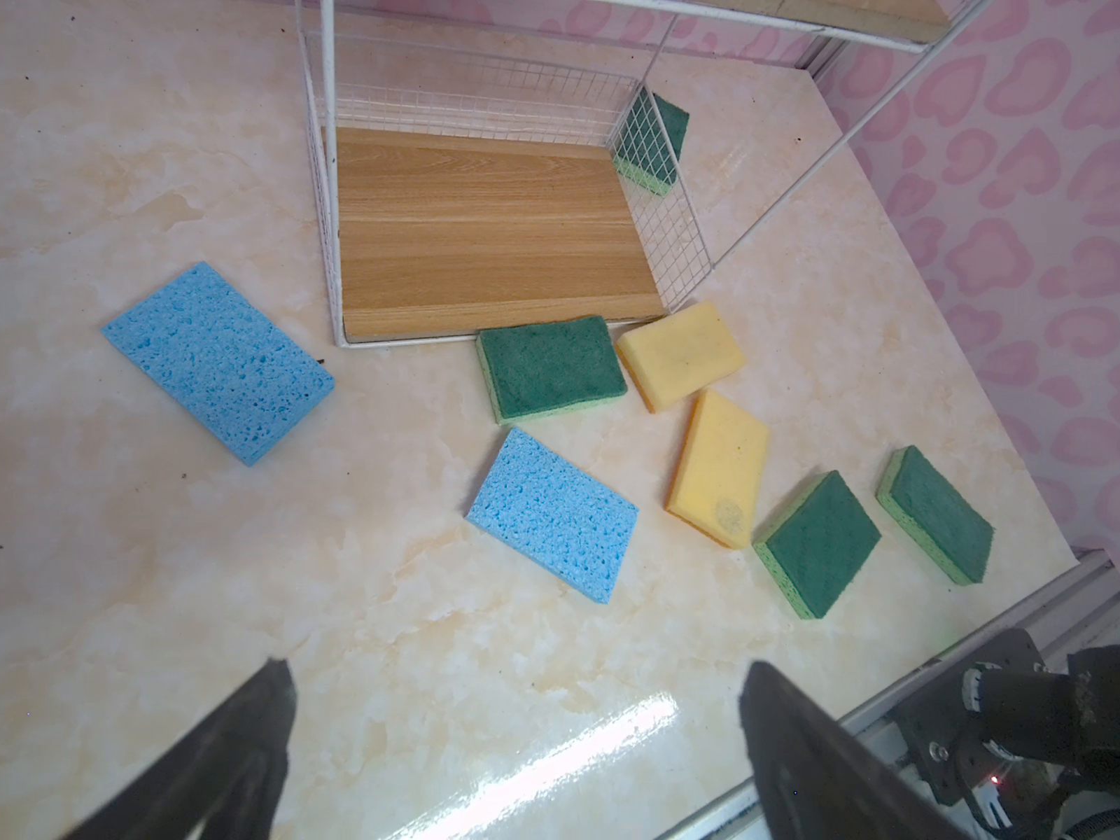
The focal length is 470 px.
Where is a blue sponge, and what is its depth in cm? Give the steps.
Location: (197, 337)
Edges: (151, 296), (294, 425)
Apparent size = √((294 - 151)² + (425 - 296)²) = 193 px
True size ≈ 12.3 cm
Depth = focal length × true size / apparent size = 470 × 12.3 / 193 = 30.0 cm
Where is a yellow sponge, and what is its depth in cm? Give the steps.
Location: (715, 485)
Edges: (705, 532), (741, 409)
Apparent size = √((741 - 705)² + (532 - 409)²) = 128 px
True size ≈ 11.6 cm
Depth = focal length × true size / apparent size = 470 × 11.6 / 128 = 42.6 cm
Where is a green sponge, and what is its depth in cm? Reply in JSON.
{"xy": [920, 500], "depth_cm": 46.2}
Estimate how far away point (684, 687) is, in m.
0.350
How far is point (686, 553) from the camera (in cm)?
38.8
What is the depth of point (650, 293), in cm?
45.0
